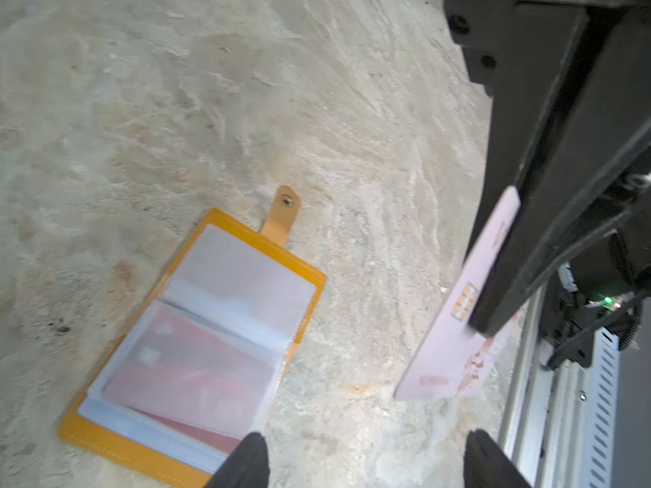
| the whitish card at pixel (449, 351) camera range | 10 cm |
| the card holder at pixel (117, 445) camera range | 23 cm |
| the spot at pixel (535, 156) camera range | 9 cm |
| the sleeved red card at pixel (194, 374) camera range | 25 cm |
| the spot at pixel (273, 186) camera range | 33 cm |
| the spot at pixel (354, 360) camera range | 30 cm |
